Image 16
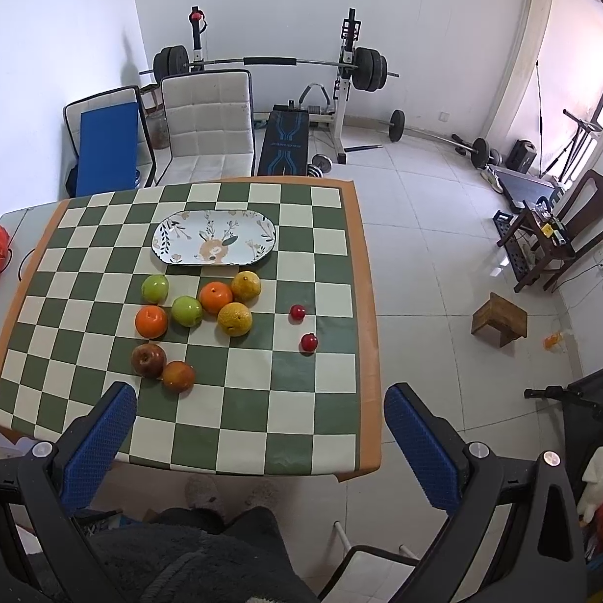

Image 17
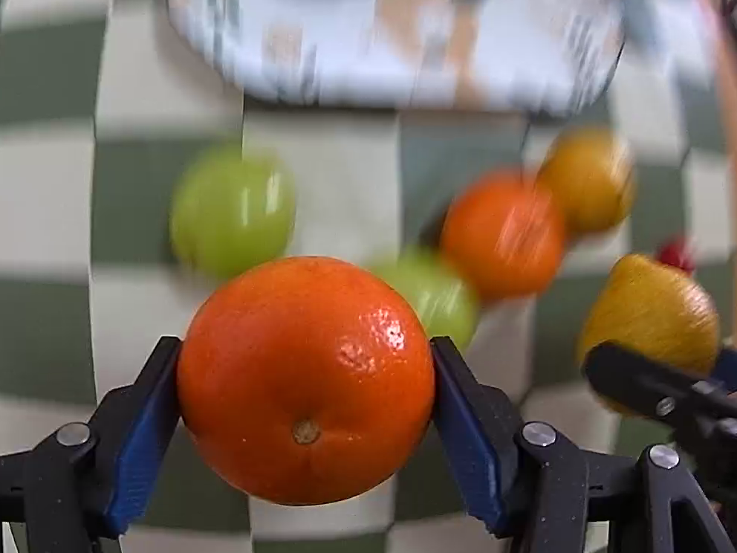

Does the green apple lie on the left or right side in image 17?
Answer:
Left
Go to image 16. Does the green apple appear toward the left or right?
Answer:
Left
